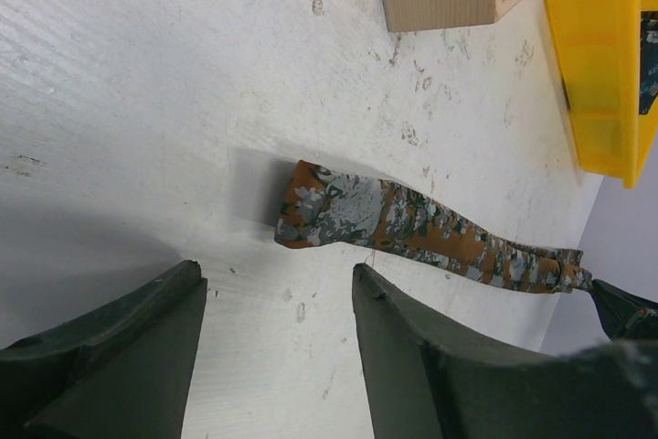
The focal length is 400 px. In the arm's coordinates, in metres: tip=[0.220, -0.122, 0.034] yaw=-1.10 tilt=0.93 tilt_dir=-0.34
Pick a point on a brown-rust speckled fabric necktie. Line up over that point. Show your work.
Brown-rust speckled fabric necktie: pixel (344, 208)
Going straight down, the gripper lands at: (233, 250)
Gap right in the picture ≈ 0.048 m
Gap up in the picture ≈ 0.014 m
Picture right, in the arm's axes = (cos(yaw), sin(yaw)) = (cos(-1.10), sin(-1.10)) = (0.454, -0.891)
Picture up, in the arm's axes = (-sin(yaw), cos(yaw)) = (0.891, 0.454)
Move = gap right * picture right + gap up * picture up = 0.048 * (0.454, -0.891) + 0.014 * (0.891, 0.454) = (0.034, -0.036) m
New position = tip + move = (0.220, -0.122) + (0.034, -0.036) = (0.254, -0.158) m
Distance to move = sqrt(0.034^2 + (-0.036)^2) = 0.050 m
Lined up before moving (within 0.02 m)? 0.050 >= 0.02, so no
